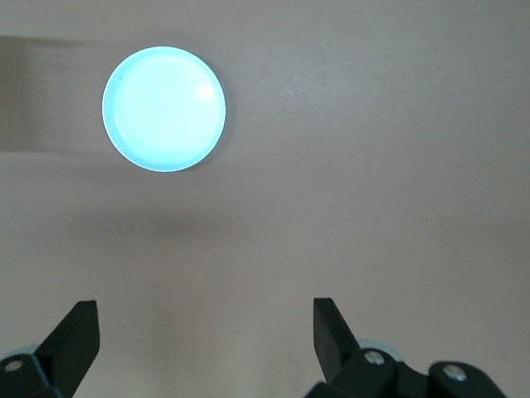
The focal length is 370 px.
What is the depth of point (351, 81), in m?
0.552
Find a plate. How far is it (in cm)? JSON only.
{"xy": [163, 102], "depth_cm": 56.2}
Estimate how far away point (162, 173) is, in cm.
58.1
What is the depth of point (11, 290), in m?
0.615
